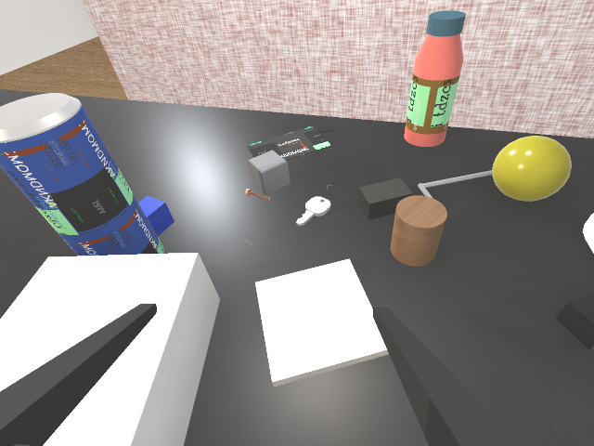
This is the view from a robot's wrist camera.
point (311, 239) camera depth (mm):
271
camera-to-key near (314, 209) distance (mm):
291
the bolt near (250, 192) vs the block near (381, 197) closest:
block
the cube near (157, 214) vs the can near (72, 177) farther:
cube
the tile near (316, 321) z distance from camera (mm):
208
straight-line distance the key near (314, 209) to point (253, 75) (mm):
617
